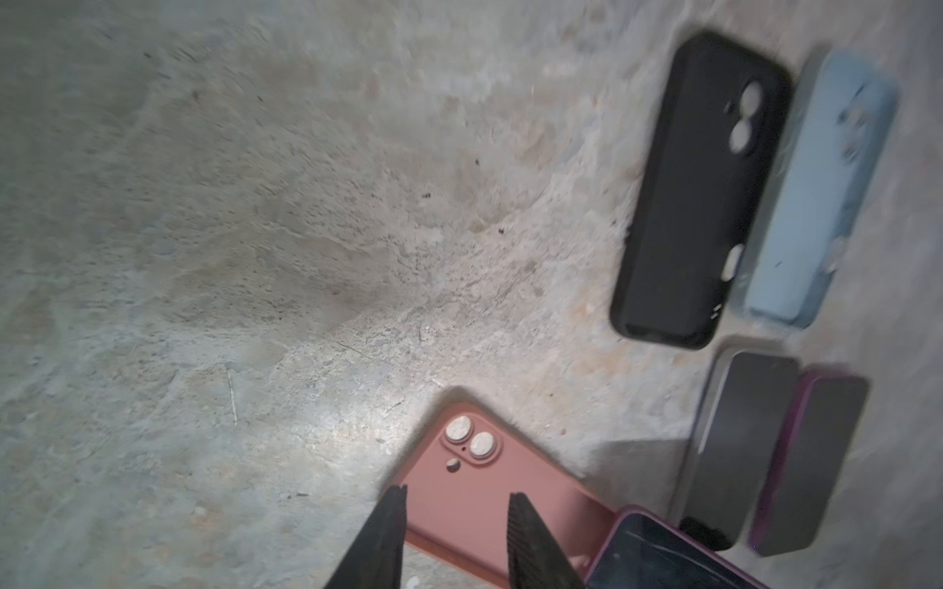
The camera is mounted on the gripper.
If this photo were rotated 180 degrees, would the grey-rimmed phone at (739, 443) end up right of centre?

No

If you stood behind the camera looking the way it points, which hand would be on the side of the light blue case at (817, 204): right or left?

Right

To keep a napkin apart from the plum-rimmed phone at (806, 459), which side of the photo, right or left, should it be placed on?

Left

